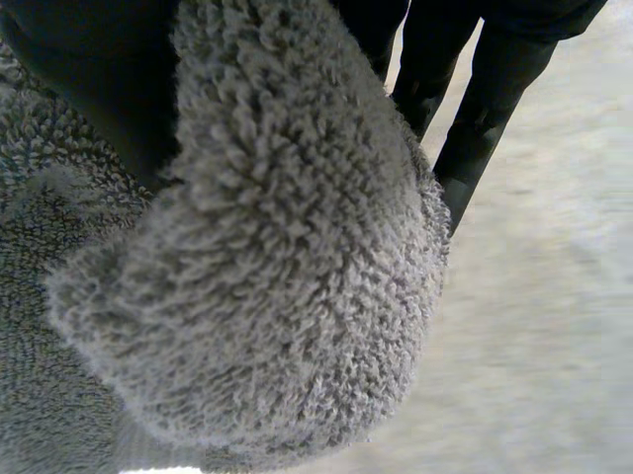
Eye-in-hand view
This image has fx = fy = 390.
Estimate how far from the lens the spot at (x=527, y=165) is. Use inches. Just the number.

23.1

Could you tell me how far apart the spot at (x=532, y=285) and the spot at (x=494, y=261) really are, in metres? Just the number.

0.060

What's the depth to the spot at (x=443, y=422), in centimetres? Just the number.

51.5

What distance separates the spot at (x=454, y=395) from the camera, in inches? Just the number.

20.5

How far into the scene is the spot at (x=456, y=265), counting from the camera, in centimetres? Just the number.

56.5

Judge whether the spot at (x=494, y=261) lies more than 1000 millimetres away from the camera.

no

